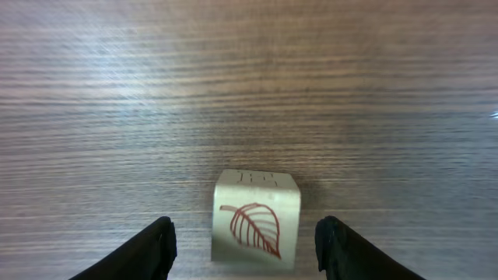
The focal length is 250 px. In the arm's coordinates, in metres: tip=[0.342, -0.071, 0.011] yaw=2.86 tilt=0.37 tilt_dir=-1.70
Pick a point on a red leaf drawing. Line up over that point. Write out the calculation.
Red leaf drawing: pixel (257, 232)
Where the gripper would land: (246, 229)
Error right in the image ≈ 0.004 m
Error up in the image ≈ 0.001 m
Image right, in the arm's axes = (cos(yaw), sin(yaw)) = (cos(2.86), sin(2.86)) = (-0.961, 0.278)
Image up, in the arm's axes = (-sin(yaw), cos(yaw)) = (-0.278, -0.961)
Move = error right × image right + error up × image up = 0.004 × (-0.961, 0.278) + 0.001 × (-0.278, -0.961) = (-0.004, 0.000) m
New position = tip + move = (0.342, -0.071) + (-0.004, 0.000) = (0.338, -0.071) m
Length of the move = √((-0.004)² + 0.000²) = 0.004 m
Lined up before moving (within 0.02 m)? 0.004 < 0.02, so yes
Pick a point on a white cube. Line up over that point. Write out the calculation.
White cube: pixel (257, 208)
Where the gripper would land: (246, 229)
Error right in the image ≈ 0.003 m
Error up in the image ≈ 0.010 m
Image right, in the arm's axes = (cos(yaw), sin(yaw)) = (cos(2.86), sin(2.86)) = (-0.961, 0.278)
Image up, in the arm's axes = (-sin(yaw), cos(yaw)) = (-0.278, -0.961)
Move = error right × image right + error up × image up = 0.003 × (-0.961, 0.278) + 0.010 × (-0.278, -0.961) = (-0.006, -0.009) m
New position = tip + move = (0.342, -0.071) + (-0.006, -0.009) = (0.336, -0.080) m
Length of the move = √((-0.006)² + (-0.009)²) = 0.011 m
Lined up before moving (within 0.02 m)? 0.011 < 0.02, so yes
